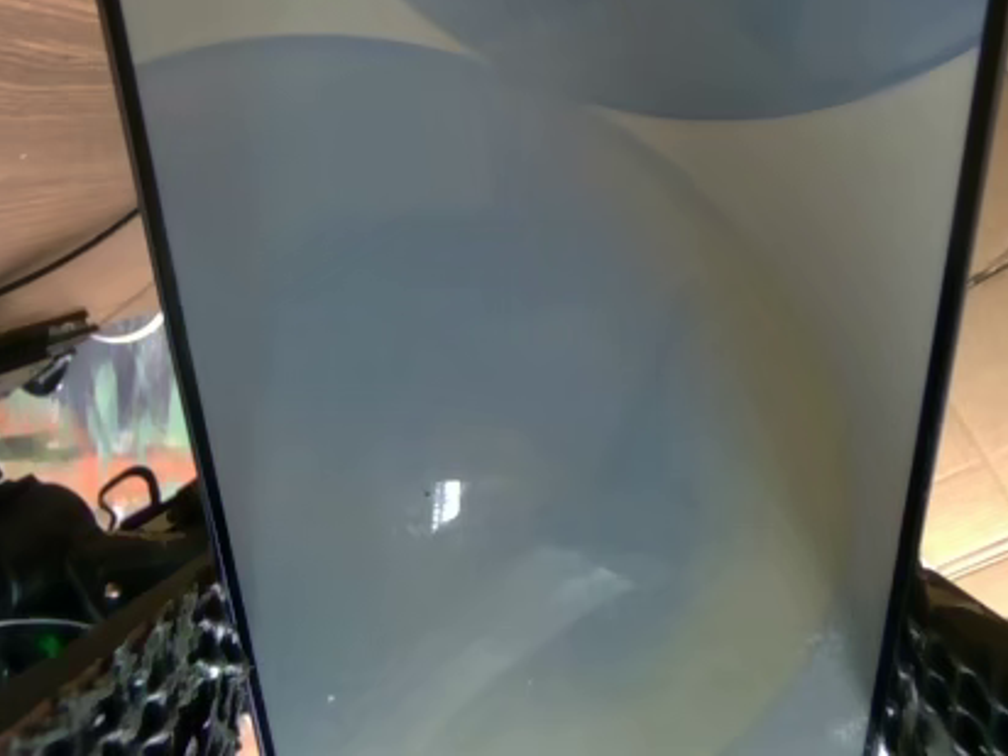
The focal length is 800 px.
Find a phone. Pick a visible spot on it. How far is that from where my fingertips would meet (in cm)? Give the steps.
Where the fingertips would meet: at (571, 598), depth ≈ 9.5 cm
Phone: at (559, 118), depth ≈ 6.8 cm
Ahead = object depth - fingertip depth = 6.8 - 9.5 = -2.7 cm
Right of the fingertips ≈ -0.1 cm
Down from the fingertips ≈ -5.1 cm
Straight-line distance = sqrt(ahead^2 + right^2 + down^2) = sqrt((-2.7)^2 + (-0.1)^2 + (-5.1)^2) = 5.8 cm
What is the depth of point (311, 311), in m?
0.074
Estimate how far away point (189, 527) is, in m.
0.403
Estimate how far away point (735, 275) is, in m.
0.072
